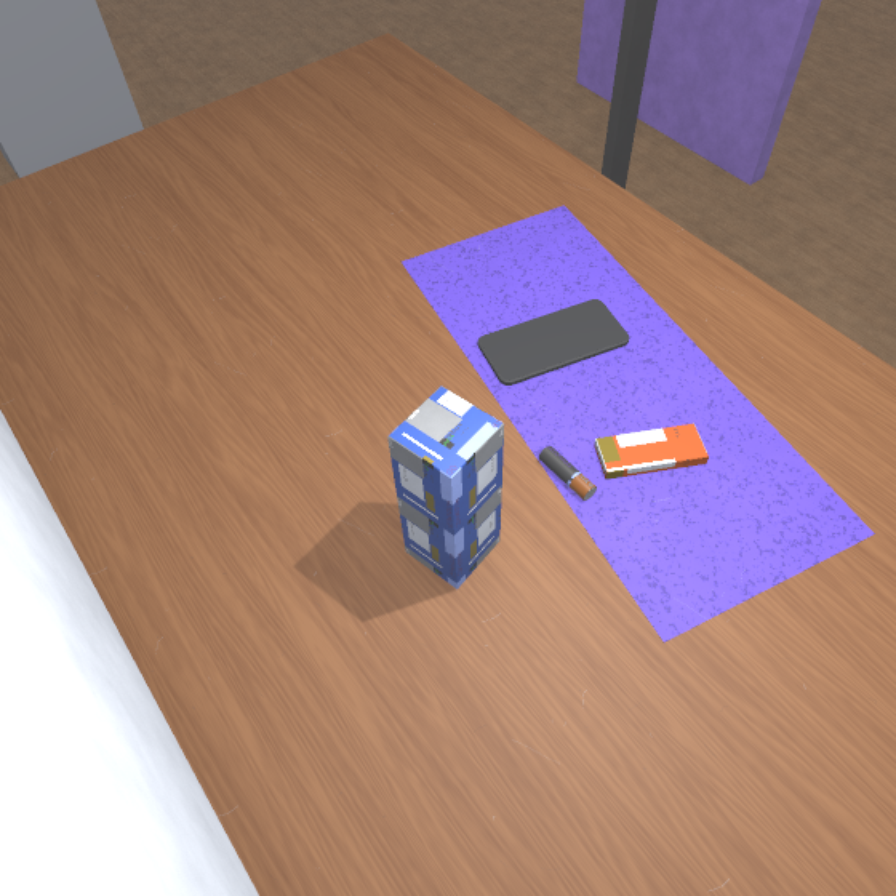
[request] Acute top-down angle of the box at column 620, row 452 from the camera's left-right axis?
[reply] 9°
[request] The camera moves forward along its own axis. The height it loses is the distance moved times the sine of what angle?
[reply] 54°
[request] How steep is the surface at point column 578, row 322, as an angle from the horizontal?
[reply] 0°
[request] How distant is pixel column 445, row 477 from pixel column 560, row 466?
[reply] 9.0 inches
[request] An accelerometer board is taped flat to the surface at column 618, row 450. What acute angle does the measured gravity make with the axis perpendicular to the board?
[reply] 0°
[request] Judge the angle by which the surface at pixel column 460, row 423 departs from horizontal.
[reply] 0°
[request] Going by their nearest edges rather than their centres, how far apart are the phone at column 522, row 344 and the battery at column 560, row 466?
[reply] 3.9 inches
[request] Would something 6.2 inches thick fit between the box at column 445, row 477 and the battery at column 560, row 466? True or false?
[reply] False
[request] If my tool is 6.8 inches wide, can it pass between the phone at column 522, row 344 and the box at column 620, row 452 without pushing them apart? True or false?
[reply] False
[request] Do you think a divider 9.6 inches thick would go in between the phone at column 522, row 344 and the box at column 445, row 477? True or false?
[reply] False
